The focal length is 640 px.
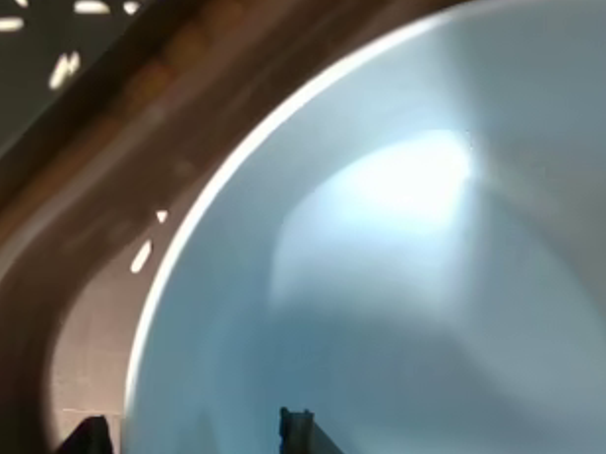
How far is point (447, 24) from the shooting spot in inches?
3.42

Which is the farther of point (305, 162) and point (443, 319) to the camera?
point (443, 319)

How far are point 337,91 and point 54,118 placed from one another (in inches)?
2.41

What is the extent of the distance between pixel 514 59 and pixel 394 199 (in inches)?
1.37

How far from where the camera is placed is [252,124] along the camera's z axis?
0.127m

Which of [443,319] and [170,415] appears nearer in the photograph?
[170,415]

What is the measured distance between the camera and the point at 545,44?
0.095 m

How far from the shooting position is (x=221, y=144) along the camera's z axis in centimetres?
12.5

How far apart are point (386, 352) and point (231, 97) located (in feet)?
0.190

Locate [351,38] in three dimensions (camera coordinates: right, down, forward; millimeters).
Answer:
(9, -37, 129)

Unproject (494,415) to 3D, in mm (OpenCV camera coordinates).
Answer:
(36, 37, 132)

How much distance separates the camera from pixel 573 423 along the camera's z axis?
0.133 m

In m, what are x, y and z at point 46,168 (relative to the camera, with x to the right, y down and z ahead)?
(-0.053, -0.012, 0.126)

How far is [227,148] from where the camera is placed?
12.7cm

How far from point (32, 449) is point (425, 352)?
0.082 meters

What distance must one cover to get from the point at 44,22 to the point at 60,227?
4.4 centimetres

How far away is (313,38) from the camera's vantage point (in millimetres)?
125

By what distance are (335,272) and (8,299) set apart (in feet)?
0.206

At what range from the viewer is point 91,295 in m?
0.126

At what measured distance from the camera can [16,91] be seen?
12.4 cm
